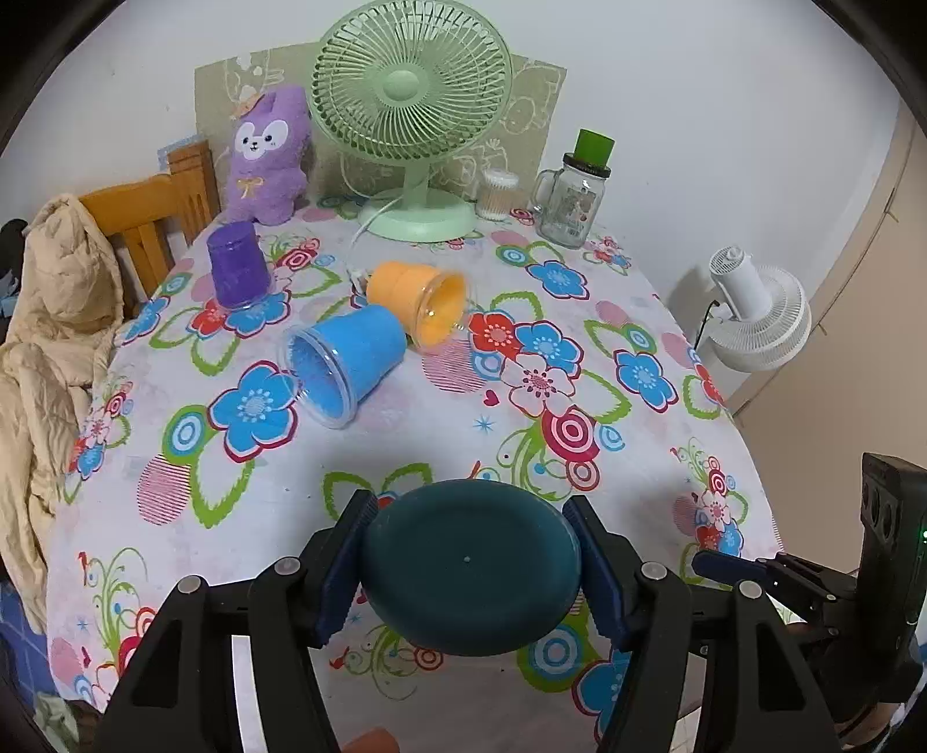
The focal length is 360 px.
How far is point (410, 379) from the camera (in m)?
0.291
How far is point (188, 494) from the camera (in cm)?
19.5
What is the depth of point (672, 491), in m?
0.266
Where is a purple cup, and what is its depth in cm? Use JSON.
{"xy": [237, 265], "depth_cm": 27.5}
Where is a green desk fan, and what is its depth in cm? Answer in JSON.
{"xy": [412, 110], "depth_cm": 26.1}
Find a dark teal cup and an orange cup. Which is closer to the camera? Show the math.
Dark teal cup: at (471, 566), depth ≈ 8.6 cm
Orange cup: at (420, 302), depth ≈ 26.8 cm
Compare the depths: 8.6 < 26.8
Closer to the camera: dark teal cup
